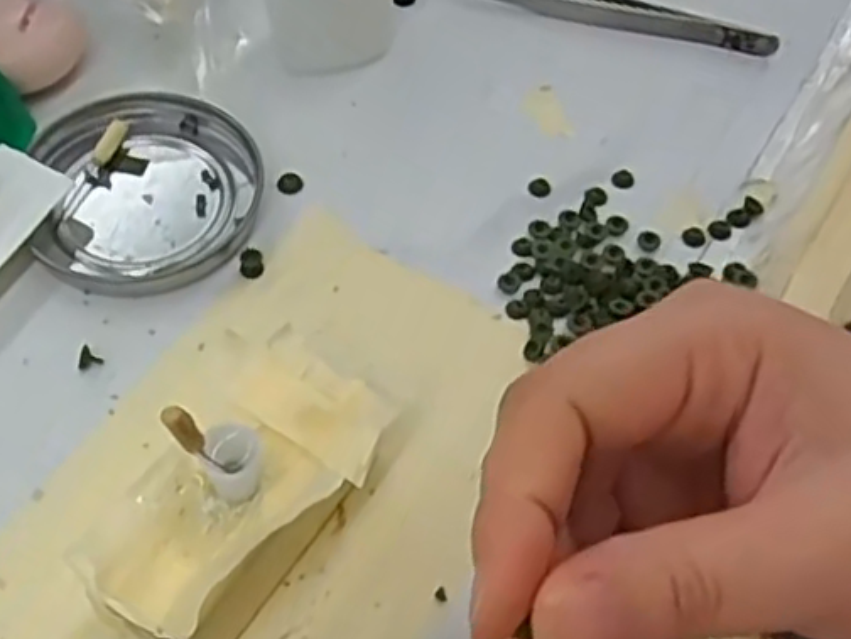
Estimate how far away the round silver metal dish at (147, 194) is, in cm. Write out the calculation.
Edge pixels: (30, 154), (261, 156)
Actual span ≈ 7.5 cm
Span in pixels = √((261 − 30)² + (156 − 154)²) = 231 px
Focal length ≈ 990 px
Distance from the camera = focal length × actual span / span in pixels = 990 × 7.5 / 231 = 32.1 cm
